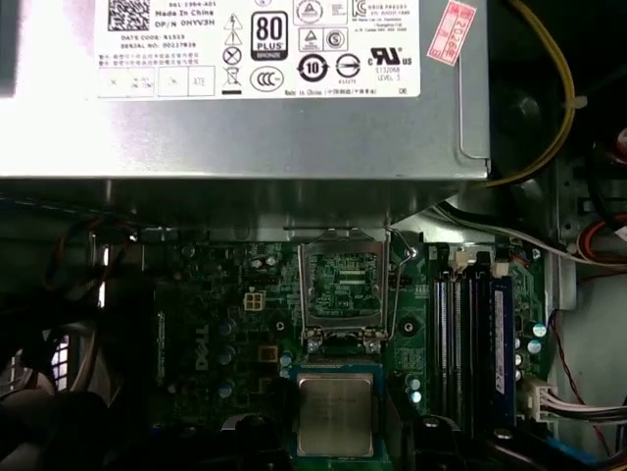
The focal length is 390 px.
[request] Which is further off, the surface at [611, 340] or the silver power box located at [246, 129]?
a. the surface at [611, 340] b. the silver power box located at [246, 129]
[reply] a
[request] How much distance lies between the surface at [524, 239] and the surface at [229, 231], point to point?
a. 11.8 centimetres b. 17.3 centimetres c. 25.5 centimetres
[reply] b
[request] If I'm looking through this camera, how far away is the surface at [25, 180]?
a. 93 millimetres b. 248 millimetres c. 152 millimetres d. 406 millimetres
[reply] a
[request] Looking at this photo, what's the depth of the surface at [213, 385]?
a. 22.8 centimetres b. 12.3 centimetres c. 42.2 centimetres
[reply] a
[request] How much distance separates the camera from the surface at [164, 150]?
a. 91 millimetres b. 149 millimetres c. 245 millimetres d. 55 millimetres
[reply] a
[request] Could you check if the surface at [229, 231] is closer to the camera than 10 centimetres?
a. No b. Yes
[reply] a
